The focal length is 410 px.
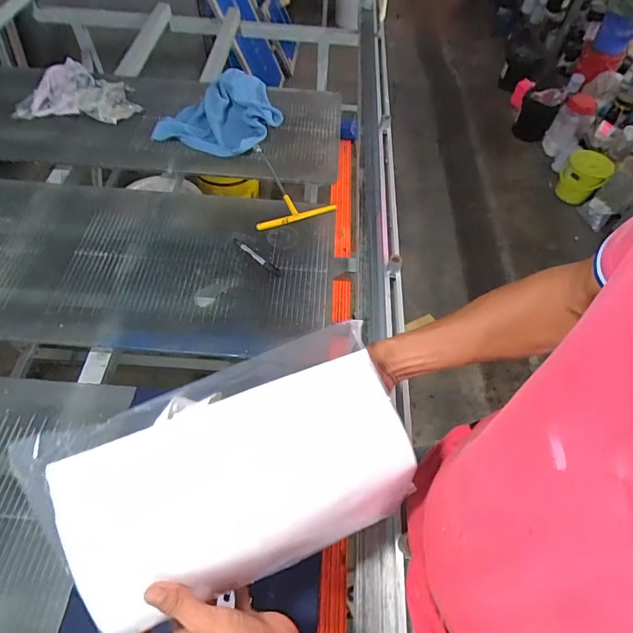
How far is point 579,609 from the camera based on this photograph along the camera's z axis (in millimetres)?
220

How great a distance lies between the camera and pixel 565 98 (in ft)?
6.164

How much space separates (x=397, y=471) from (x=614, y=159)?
6.585ft

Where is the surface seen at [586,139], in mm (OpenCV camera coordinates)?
(1223, -801, 1871)

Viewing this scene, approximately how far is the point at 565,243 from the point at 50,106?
1.915 m

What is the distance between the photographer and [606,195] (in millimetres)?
1739

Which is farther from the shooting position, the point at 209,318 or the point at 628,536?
the point at 209,318

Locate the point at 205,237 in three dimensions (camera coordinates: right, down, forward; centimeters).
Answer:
(-23.1, -16.4, 86.2)

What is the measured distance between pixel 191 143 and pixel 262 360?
795 millimetres

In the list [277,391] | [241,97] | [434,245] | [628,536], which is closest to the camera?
[628,536]

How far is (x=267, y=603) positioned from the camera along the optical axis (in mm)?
531

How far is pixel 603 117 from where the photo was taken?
1.855 metres

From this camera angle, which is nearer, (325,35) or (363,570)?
(363,570)

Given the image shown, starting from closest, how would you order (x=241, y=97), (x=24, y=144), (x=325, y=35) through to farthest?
1. (x=24, y=144)
2. (x=241, y=97)
3. (x=325, y=35)

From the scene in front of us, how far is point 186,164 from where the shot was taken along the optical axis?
1.007m

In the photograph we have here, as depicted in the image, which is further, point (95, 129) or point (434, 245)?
point (434, 245)

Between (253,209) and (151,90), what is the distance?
23.03 inches

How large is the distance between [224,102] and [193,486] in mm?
1033

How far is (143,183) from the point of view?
1.024 metres

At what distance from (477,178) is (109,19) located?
5.656 feet

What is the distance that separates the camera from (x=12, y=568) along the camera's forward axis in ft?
1.740

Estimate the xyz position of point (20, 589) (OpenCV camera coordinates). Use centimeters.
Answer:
(-37.2, 34.3, 51.9)

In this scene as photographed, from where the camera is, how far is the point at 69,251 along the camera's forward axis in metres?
0.842
